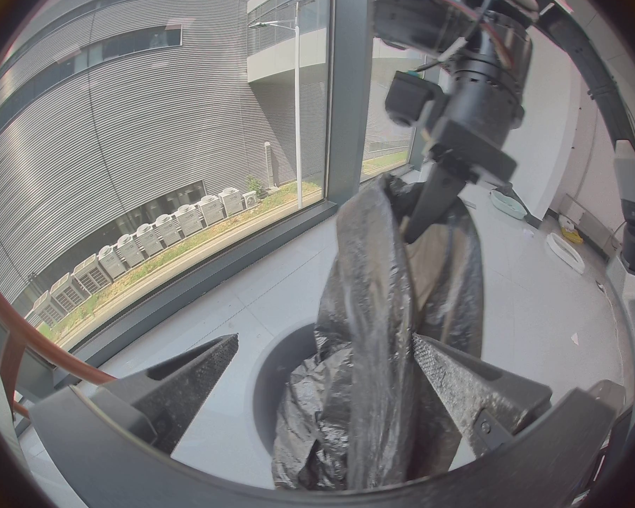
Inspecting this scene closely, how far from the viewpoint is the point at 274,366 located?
21.6 centimetres

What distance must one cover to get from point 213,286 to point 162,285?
0.179 m

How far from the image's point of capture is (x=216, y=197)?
0.529 metres

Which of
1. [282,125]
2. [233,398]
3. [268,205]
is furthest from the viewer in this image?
[268,205]

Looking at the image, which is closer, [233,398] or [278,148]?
[233,398]

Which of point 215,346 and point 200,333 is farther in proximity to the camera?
point 200,333

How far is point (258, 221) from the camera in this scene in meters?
0.695

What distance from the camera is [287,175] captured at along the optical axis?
0.704m

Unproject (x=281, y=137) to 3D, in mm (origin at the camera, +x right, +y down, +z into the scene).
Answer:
(-133, -427, 595)

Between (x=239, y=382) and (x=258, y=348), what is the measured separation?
0.097m

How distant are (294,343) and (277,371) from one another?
0.046 metres

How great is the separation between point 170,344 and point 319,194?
0.869m

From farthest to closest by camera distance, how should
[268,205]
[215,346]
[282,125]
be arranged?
[268,205], [282,125], [215,346]

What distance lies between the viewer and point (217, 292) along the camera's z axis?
551mm

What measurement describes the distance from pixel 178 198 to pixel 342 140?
0.672 meters

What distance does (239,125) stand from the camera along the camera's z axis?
0.462 metres

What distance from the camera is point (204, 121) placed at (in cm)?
38.2

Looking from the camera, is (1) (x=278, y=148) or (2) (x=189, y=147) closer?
(2) (x=189, y=147)

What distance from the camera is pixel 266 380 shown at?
7.92 inches

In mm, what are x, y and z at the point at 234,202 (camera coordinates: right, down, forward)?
(-288, -175, 584)

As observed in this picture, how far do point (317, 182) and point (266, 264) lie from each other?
18.62 inches

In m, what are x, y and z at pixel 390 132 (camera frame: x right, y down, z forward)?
(0.583, -0.972, 1.229)

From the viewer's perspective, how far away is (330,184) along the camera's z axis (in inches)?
34.88
